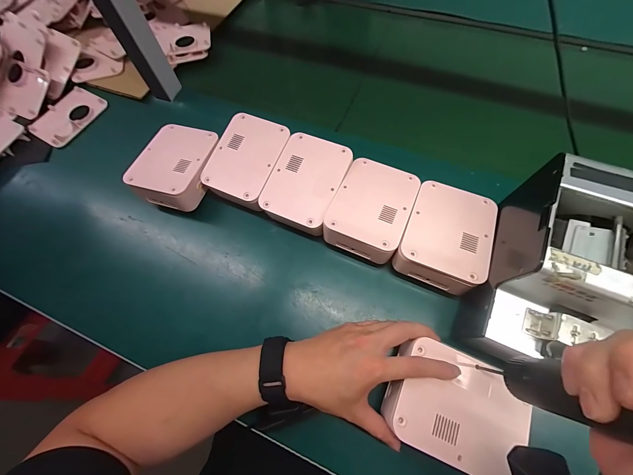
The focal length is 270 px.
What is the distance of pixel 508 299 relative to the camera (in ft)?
0.89

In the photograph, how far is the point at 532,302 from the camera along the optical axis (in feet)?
0.91

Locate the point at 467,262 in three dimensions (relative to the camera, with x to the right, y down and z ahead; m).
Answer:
(0.172, 0.028, 0.307)

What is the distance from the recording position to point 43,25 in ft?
1.74

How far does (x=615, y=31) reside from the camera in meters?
0.75

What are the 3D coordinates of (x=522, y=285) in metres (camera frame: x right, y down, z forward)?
(0.215, 0.050, 0.281)

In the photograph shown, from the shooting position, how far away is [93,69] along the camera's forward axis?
21.71 inches

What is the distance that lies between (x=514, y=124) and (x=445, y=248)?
261 mm

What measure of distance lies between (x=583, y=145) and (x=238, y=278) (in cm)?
58.5

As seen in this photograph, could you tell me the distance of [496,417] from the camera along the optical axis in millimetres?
260

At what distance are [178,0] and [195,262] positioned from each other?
0.68 m

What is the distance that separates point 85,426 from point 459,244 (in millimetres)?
431

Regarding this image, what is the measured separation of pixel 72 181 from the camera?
0.53 m

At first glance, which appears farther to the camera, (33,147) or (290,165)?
(33,147)

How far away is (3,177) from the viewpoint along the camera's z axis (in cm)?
48.3

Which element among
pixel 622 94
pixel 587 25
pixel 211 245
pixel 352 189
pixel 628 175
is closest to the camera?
pixel 628 175

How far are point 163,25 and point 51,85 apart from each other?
0.26 m

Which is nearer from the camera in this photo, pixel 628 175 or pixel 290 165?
pixel 628 175

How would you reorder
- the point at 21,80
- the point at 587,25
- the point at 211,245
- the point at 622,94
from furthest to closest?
1. the point at 587,25
2. the point at 622,94
3. the point at 21,80
4. the point at 211,245

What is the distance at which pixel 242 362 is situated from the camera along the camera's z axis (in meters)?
0.29

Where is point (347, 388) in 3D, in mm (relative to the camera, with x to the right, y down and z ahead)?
(29, 143, 255)

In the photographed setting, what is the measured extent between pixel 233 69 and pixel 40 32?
1.169ft

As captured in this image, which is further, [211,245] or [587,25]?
[587,25]
